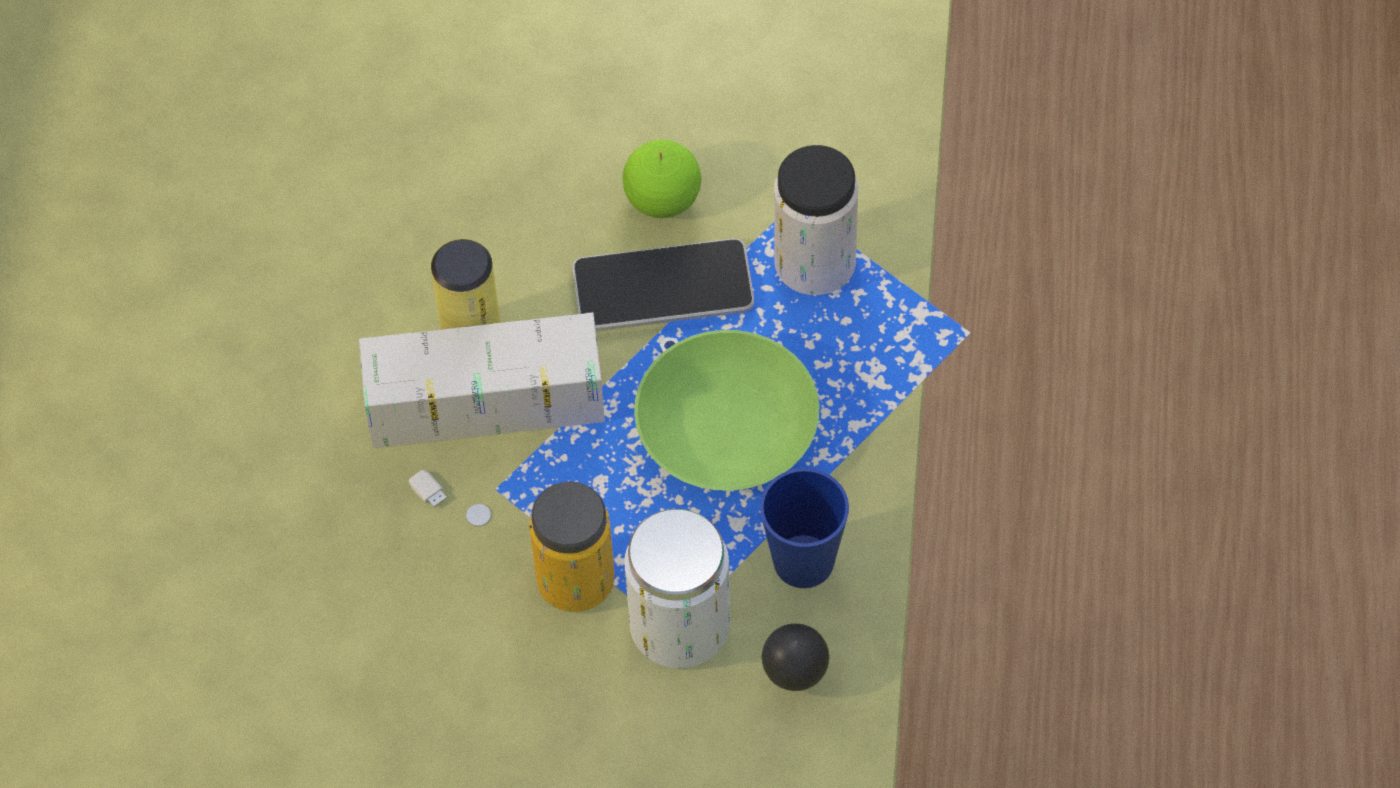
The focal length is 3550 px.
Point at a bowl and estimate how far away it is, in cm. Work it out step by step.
Pixel: (726, 410)
Opposite edges: (634, 410), (818, 410)
Size in pixels = 818 - 634 = 184 px
Real size ~ 16.0 cm
Distance = focal length * real size / size in pixels = 3550 * 16.0 / 184 = 308.7 cm
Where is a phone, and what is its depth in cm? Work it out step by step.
Pixel: (664, 284)
Opposite edges: (576, 295), (749, 274)
Size in pixels = sqrt((749 - 576)**2 + (295 - 274)**2) = 174 px
Real size ~ 15.6 cm
Distance = focal length * real size / size in pixels = 3550 * 15.6 / 174 = 318.3 cm
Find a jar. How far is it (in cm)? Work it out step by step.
Pixel: (572, 547)
Opposite edges: (532, 551), (611, 541)
Size in pixels = sqrt((611 - 532)**2 + (551 - 541)**2) = 80 px
Real size ~ 6.6 cm
Distance = focal length * real size / size in pixels = 3550 * 6.6 / 80 = 292.9 cm
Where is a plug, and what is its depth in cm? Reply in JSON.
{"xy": [427, 488], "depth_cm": 307.5}
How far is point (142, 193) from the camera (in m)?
3.245
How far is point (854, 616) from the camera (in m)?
3.015
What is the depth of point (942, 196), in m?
4.116
